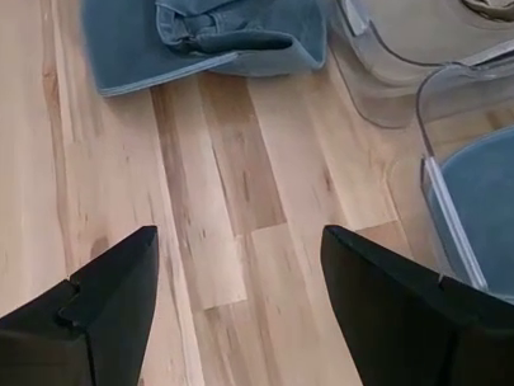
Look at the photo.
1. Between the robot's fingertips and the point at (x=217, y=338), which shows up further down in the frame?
The point at (x=217, y=338).
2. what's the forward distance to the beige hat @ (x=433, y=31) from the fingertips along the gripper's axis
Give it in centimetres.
24.2 cm.
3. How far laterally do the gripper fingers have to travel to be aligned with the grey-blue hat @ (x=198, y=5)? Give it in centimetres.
Left by 2.1 cm.
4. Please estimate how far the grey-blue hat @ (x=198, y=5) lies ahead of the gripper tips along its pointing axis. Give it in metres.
0.331 m.
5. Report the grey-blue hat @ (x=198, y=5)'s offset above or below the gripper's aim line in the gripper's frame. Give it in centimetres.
Up by 6.5 cm.
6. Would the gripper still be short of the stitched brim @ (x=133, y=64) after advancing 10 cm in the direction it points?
Yes.
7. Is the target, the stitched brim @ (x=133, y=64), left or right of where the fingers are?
Left.
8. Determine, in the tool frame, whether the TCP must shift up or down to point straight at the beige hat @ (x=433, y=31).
Up.
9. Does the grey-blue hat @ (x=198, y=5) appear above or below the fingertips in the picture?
Above.
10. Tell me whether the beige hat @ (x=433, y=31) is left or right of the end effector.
Right.
